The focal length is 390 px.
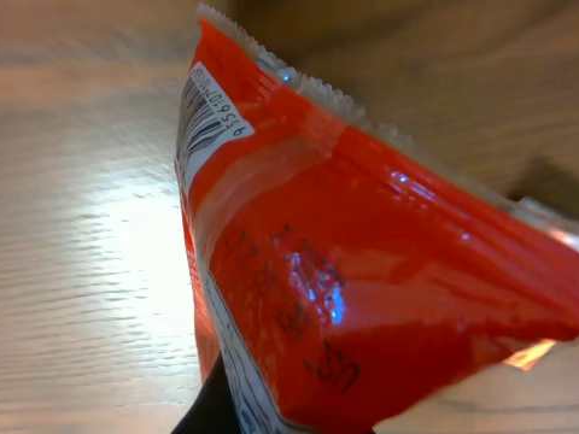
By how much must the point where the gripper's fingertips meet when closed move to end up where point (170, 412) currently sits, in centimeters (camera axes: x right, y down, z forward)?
(-6.3, 8.2, 13.2)

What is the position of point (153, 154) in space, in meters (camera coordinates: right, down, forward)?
(-0.057, -0.026, 0.159)

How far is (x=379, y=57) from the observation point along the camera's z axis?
0.155 metres

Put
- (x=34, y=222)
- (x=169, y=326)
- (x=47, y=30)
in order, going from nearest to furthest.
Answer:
(x=47, y=30)
(x=34, y=222)
(x=169, y=326)

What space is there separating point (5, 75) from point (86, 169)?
0.145 feet

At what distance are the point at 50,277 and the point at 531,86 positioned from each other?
0.230 metres

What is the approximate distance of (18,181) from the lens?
155 mm

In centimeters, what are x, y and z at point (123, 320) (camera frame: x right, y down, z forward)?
(-8.5, 5.3, 19.3)

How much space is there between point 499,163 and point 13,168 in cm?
21.1

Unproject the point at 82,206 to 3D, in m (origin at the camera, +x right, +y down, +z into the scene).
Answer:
(-0.090, -0.004, 0.164)

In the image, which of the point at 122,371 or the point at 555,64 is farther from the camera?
the point at 122,371

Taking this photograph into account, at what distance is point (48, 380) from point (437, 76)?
0.804 ft

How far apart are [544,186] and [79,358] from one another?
0.250 meters

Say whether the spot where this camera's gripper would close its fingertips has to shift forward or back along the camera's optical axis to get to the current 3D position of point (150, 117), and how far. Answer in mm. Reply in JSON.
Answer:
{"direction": "forward", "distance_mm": 58}

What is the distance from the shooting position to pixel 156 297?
190mm

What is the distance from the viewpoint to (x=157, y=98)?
150 mm

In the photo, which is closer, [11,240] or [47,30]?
[47,30]

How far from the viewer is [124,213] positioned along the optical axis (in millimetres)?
169

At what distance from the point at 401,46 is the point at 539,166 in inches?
3.55

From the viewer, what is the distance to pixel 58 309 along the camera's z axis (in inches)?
7.29

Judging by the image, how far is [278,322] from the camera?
0.064 metres

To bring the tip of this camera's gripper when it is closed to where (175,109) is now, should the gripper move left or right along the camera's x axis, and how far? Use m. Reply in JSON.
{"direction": "left", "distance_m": 0.038}

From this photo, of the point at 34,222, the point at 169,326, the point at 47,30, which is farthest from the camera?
the point at 169,326

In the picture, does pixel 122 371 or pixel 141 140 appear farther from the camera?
pixel 122 371

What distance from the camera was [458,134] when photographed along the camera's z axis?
0.175m

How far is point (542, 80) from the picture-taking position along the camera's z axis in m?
0.169

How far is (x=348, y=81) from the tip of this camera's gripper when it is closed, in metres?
0.113
